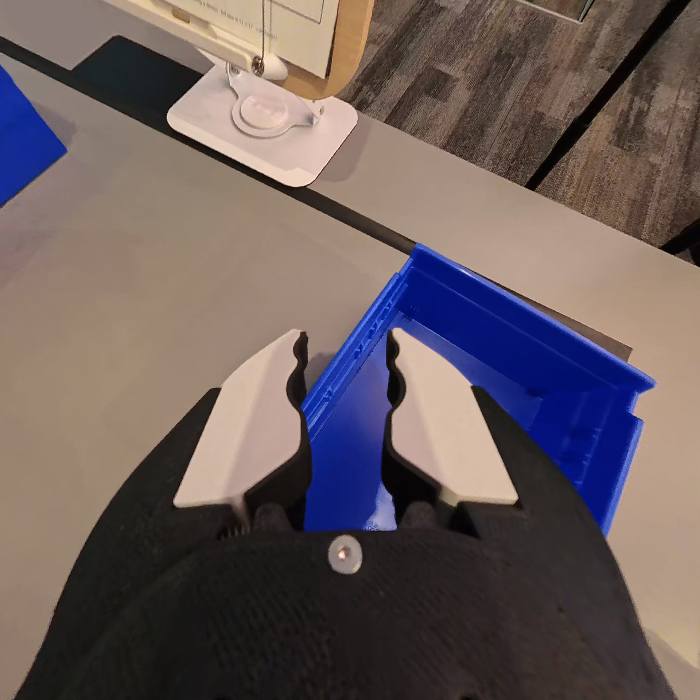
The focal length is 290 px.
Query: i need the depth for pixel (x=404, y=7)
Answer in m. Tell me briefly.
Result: About 1.67 meters from the camera.
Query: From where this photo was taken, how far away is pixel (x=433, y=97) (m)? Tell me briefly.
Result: Approximately 1.47 meters.
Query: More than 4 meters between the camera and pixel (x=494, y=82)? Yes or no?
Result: no
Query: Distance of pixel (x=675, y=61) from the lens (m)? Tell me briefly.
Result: Close to 1.64 meters.
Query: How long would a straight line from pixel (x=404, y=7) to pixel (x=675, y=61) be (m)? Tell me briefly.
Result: Estimated: 1.55 meters.
